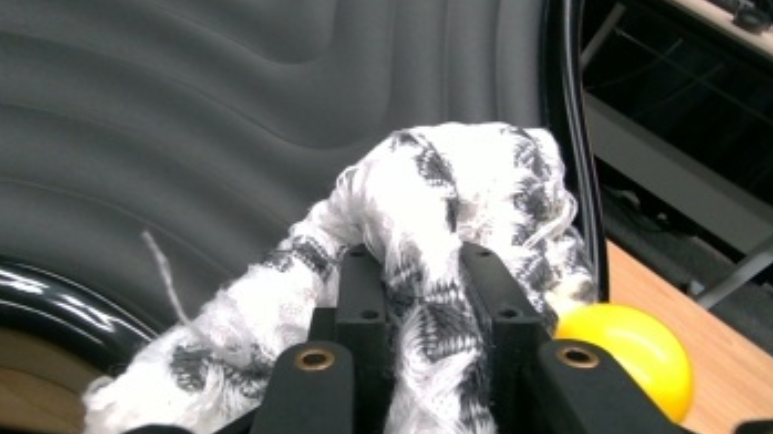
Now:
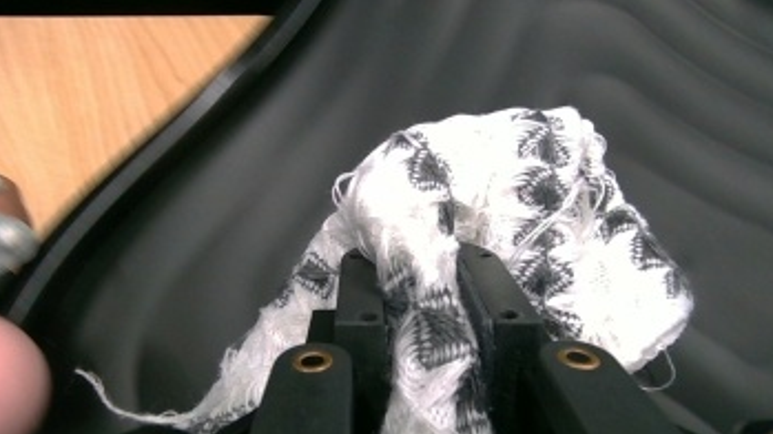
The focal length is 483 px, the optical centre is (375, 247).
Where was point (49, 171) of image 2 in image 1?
out of view
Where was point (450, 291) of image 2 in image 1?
moved
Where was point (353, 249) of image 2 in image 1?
moved
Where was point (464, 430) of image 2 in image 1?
moved
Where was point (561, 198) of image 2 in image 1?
moved
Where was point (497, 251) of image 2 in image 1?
moved
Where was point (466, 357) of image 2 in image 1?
moved
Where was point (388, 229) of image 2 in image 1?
moved
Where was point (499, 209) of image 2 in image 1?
moved
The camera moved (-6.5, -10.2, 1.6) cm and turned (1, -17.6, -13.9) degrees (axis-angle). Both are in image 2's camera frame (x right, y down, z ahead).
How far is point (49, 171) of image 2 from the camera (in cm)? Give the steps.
Same point in image 1: out of view, so can't triangulate
Estimated depth ≈ 27.6 cm
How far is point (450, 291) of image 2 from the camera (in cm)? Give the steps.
Same point in image 1: it moved, so can't triangulate
Estimated depth ≈ 8.5 cm
